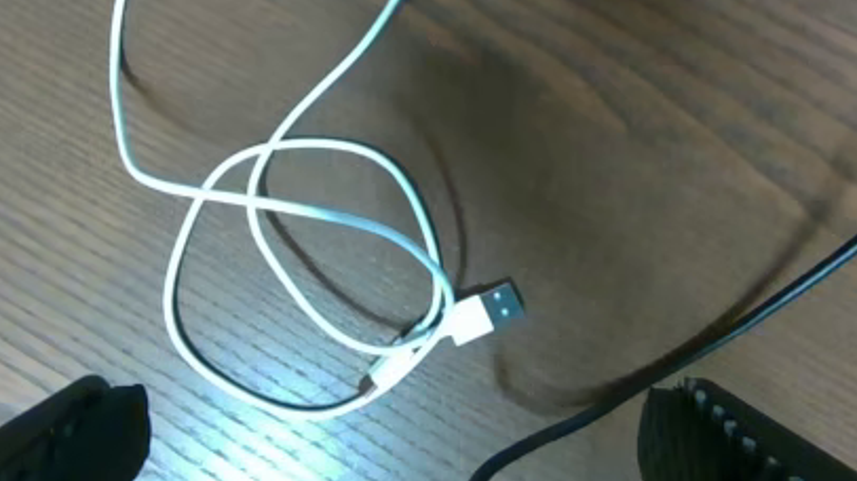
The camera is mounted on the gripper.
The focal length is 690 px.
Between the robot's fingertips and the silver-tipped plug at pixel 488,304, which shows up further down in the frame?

the robot's fingertips

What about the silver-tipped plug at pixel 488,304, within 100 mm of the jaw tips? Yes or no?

no

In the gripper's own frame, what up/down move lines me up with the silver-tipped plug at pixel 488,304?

75 mm down

